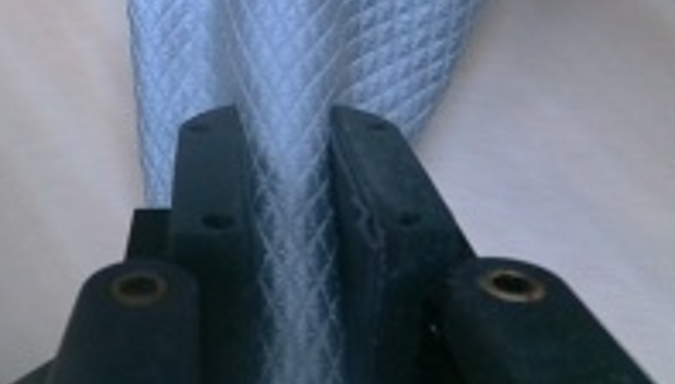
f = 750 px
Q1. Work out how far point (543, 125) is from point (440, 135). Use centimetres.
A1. Approximately 1.9 centimetres.

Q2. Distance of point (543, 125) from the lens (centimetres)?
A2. Approximately 14.5 centimetres.

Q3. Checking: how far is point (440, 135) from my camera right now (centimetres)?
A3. Approximately 14.5 centimetres.

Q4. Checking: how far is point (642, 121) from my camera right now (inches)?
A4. Approximately 5.7 inches.

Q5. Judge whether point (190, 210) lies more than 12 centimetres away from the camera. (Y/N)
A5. N.

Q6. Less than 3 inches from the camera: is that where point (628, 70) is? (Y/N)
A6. N.

